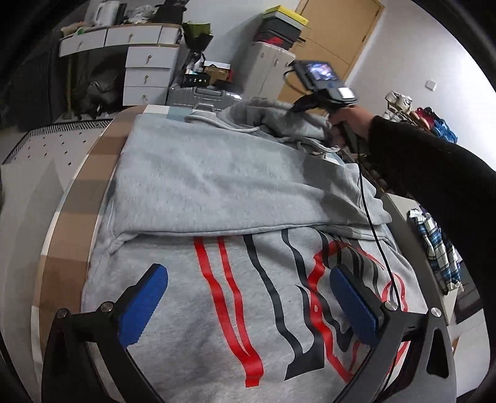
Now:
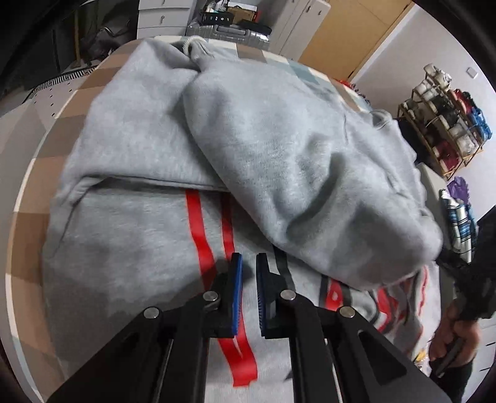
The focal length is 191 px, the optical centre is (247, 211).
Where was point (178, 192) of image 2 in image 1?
[185, 242]
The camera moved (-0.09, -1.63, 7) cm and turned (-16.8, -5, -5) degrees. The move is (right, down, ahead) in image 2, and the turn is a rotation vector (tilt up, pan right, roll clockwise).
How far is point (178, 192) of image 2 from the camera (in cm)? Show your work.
In image 1: (185, 242)
Lens distortion: small
Without the rotation = (185, 242) rotated by (16.8, 5, 5) degrees = (203, 181)
Shift in x = 203 - 178 = 25 px
Pixels from centre = 203 - 247 = -44 px
Depth = (focal length * move right - pixels from centre * move ahead) / shift = (191 * (-0.09) - (-44) * 7) / 25 = (-17.19 - (-308)) / 25 = 290.81 / 25 = 11.6 cm
